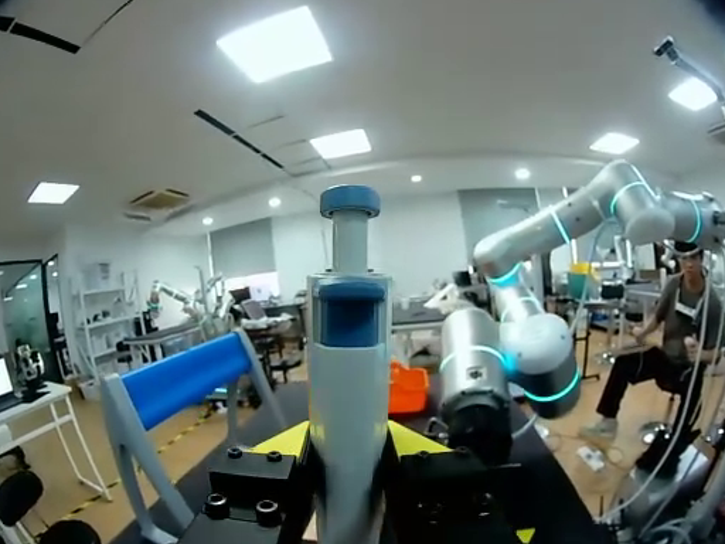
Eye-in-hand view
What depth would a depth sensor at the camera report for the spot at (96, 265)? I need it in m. ~3.25 meters.
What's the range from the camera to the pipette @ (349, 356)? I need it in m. ~0.08 meters.
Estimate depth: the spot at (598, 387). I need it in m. ~1.86 meters.
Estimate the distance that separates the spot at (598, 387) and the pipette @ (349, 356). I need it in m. ~2.87 meters.
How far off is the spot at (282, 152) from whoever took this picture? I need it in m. ~3.21 meters.
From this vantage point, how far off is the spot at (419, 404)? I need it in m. ~0.66 meters.
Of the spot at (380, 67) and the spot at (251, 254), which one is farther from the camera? The spot at (251, 254).
